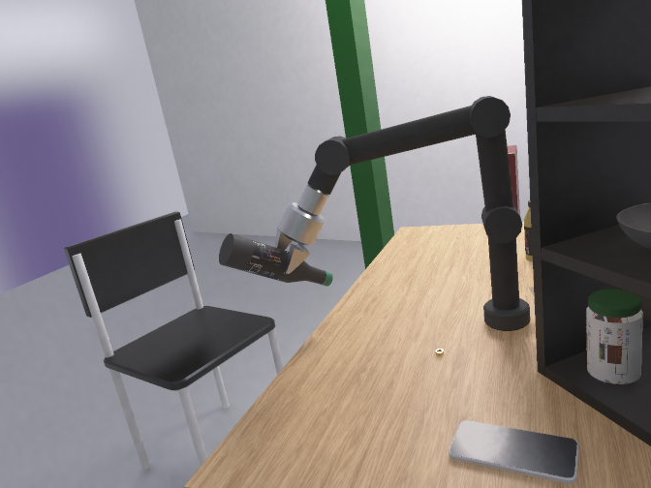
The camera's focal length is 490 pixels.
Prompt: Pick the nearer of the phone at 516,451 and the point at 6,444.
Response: Of the phone at 516,451 and the point at 6,444, the shallower in depth is the phone at 516,451.

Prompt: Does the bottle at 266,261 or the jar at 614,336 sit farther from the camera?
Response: From the camera's viewpoint, the farther of the bottle at 266,261 and the jar at 614,336 is the bottle.

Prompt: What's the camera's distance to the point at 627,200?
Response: The z-distance from the camera to the point at 627,200 is 27.3 in.

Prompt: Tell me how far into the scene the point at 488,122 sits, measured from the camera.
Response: The depth of the point at 488,122 is 30.3 in.

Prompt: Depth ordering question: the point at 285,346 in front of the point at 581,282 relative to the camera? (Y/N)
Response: N.

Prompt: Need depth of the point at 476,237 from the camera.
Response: The scene depth at the point at 476,237 is 55.2 in.

